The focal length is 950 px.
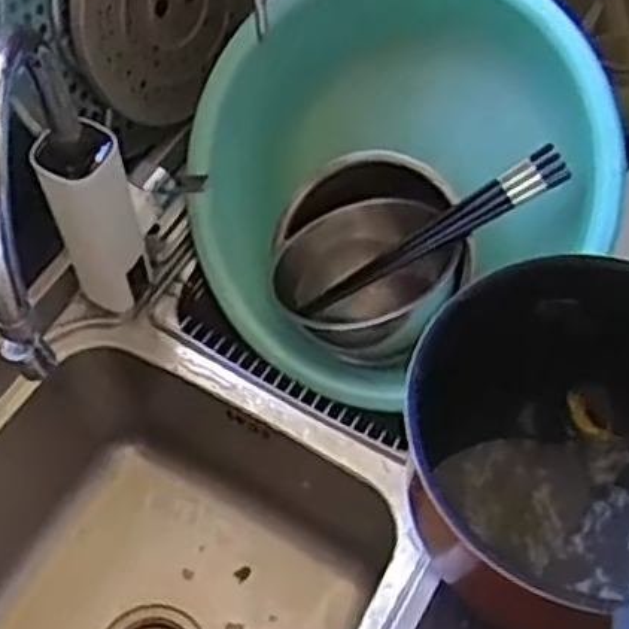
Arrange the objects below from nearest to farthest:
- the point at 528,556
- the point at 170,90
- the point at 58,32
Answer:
the point at 528,556, the point at 58,32, the point at 170,90

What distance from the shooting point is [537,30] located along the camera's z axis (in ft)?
2.58

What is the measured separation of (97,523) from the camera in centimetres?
96.0

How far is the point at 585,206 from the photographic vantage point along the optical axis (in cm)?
80.1

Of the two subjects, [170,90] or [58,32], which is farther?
[170,90]

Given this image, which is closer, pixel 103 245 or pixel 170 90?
pixel 103 245

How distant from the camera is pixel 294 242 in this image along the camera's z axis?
88.6cm

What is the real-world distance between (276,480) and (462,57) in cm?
43.2

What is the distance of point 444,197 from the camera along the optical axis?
2.806 ft

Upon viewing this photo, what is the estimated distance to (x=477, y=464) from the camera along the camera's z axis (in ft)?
2.37

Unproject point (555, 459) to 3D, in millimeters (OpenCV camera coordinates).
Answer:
(180, 108, 713)

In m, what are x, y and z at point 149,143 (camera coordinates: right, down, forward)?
(-0.156, -0.162, 0.892)

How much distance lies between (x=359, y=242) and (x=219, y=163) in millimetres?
157

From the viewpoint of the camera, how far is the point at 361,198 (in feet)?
2.86

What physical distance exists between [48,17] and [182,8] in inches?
5.88

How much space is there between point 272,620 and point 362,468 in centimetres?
21.5

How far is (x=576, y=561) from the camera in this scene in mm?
683

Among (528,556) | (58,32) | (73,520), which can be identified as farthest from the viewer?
(73,520)

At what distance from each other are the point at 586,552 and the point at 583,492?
43 mm

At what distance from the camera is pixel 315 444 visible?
793 mm

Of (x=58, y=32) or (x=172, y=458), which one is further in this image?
(x=172, y=458)

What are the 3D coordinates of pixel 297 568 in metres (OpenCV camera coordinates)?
(-0.017, 0.246, 0.920)

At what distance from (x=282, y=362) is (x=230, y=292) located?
0.08 metres
